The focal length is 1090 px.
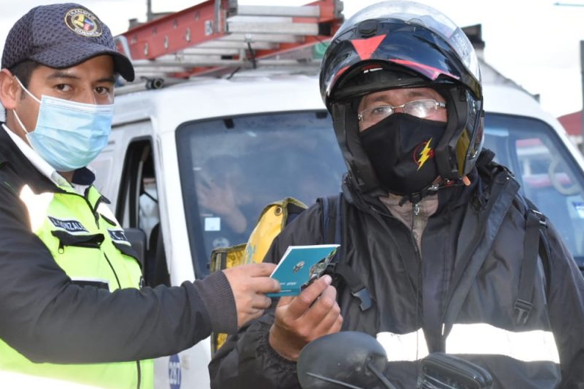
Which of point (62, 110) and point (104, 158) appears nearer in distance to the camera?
point (62, 110)

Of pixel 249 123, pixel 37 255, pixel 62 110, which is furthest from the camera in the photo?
pixel 249 123

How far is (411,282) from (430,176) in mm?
311

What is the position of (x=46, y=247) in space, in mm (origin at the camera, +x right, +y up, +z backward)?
(-607, -132, -2714)

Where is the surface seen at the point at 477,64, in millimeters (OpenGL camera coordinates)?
(527, 370, -3113)

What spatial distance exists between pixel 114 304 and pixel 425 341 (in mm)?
749

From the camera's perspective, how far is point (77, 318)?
2539 millimetres

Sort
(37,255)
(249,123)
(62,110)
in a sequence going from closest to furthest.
(37,255) < (62,110) < (249,123)

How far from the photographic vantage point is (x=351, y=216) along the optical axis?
294 cm

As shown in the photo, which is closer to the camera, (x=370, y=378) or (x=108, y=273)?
(x=370, y=378)

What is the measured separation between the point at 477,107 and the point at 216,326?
3.18 ft

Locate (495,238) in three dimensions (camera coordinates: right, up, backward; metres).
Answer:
(0.51, -0.11, -2.74)

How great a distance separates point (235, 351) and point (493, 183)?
81 cm

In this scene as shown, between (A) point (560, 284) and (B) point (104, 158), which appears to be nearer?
(A) point (560, 284)

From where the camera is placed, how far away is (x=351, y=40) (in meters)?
3.04

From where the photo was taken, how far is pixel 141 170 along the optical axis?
5424 mm

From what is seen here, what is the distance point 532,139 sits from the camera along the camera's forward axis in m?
5.31

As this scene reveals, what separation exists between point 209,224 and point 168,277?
0.28 metres

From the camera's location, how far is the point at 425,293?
267cm

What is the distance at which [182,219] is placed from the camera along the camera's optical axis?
4.66 meters

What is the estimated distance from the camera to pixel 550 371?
2.64 meters

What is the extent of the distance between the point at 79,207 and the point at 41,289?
0.55m

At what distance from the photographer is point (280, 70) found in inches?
258
